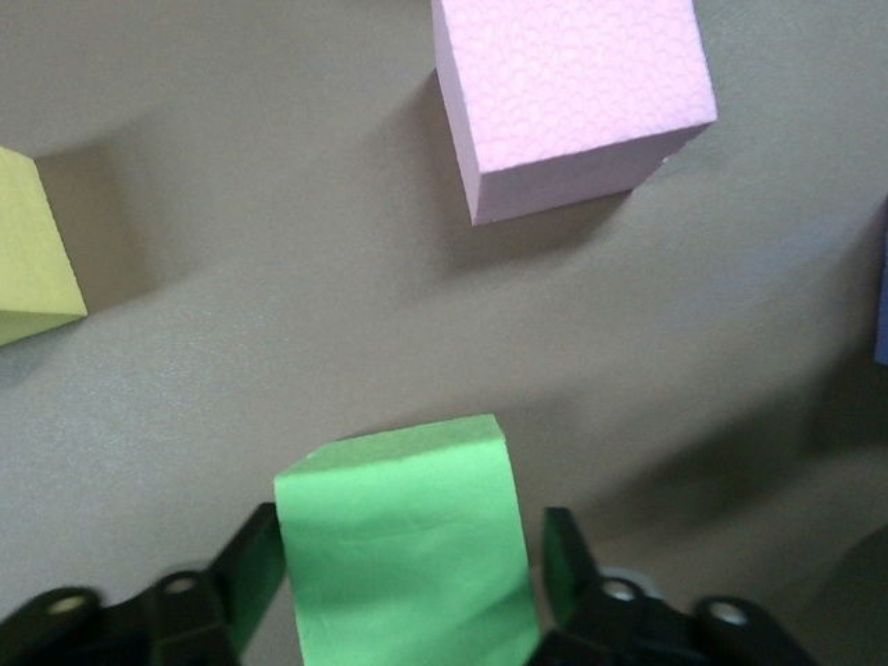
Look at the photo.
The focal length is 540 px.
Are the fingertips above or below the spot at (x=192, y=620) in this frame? Above.
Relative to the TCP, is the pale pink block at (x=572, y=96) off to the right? Yes.
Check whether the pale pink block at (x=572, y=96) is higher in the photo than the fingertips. Yes.
